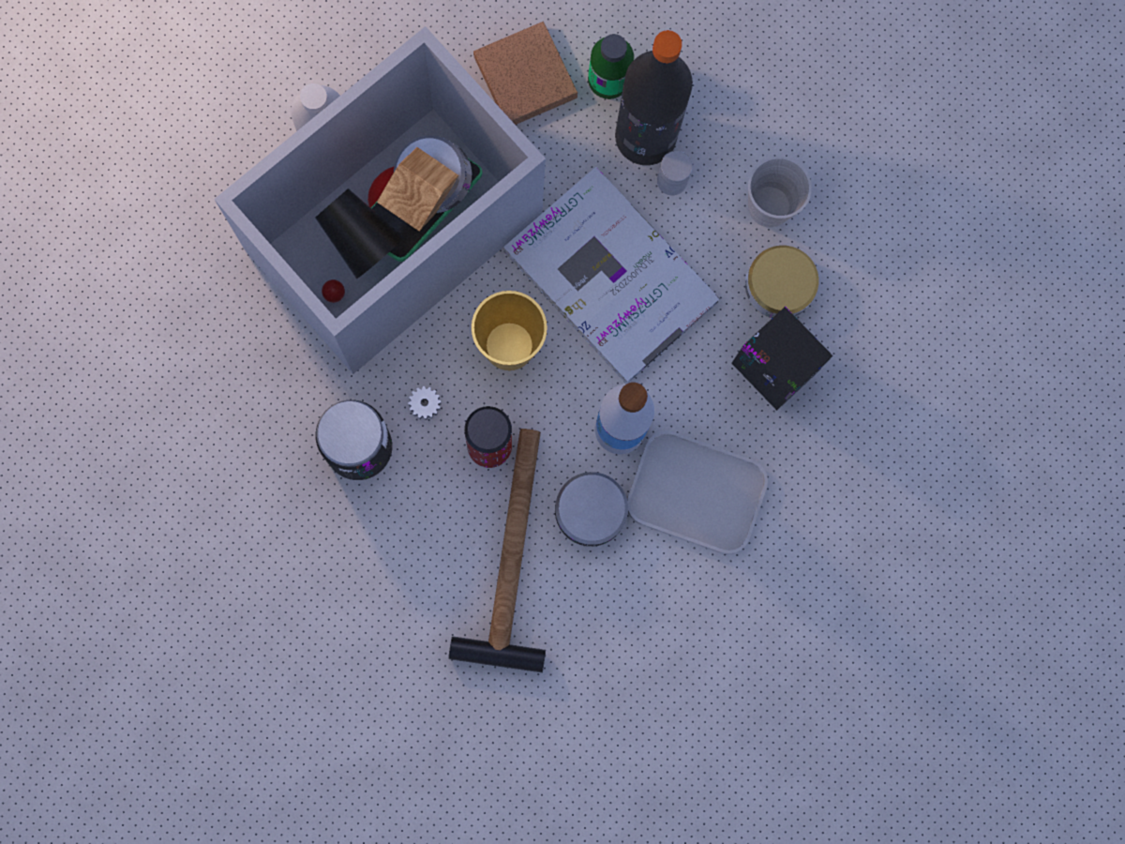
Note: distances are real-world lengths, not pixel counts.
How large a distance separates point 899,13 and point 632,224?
438 millimetres

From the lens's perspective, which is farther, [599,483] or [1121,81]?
[1121,81]

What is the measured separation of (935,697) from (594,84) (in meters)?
0.835

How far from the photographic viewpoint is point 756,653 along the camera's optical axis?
2005 mm

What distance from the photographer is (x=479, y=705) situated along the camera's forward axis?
6.518 feet

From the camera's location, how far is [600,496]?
78.49 inches

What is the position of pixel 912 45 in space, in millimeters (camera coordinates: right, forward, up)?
(435, 2129, 468)

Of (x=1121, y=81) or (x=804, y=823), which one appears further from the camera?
(x=1121, y=81)

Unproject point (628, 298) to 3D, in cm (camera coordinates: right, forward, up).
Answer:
(7.9, 204.7, 14.7)

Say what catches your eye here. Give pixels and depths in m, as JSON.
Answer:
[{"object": "cup", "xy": [357, 233], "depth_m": 1.885}, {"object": "tray", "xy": [697, 492], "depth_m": 2.030}]

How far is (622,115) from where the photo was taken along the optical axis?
1.993 m

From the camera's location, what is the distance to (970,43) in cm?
213.1

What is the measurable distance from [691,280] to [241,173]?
0.560m

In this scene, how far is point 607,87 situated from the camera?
2067mm

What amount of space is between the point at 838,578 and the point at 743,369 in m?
0.270

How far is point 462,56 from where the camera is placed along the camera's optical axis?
211.0 cm

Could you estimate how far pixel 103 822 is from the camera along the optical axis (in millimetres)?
1954
